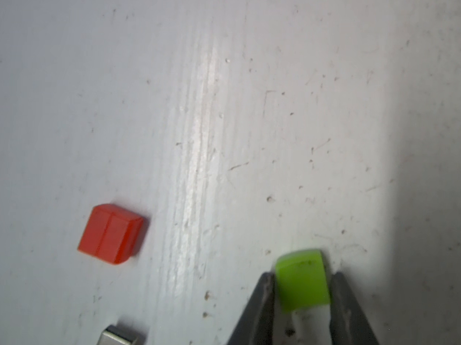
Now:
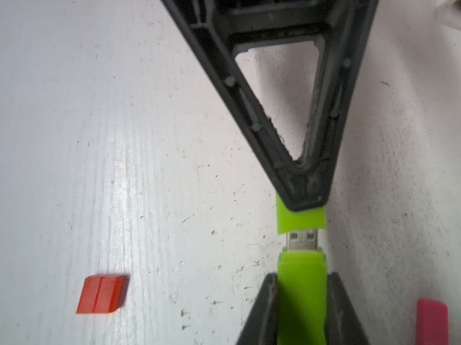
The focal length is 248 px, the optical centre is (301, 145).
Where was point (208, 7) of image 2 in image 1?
moved
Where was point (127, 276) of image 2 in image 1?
[147, 220]
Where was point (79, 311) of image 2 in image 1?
[81, 247]
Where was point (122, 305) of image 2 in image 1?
[136, 255]
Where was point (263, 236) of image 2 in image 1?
[342, 230]
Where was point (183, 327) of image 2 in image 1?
[204, 314]
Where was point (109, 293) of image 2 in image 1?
[119, 237]
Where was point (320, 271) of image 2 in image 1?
moved
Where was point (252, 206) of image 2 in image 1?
[336, 177]
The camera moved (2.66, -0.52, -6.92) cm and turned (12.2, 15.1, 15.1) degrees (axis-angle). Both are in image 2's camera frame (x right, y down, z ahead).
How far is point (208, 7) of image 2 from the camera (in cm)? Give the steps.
Same point in image 1: it moved, so can't triangulate
Depth ≈ 6.3 cm
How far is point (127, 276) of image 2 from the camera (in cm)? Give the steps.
Same point in image 1: (147, 220)
Lens distortion: small, but non-square pixels can throw off triangulation
Depth ≈ 14.1 cm
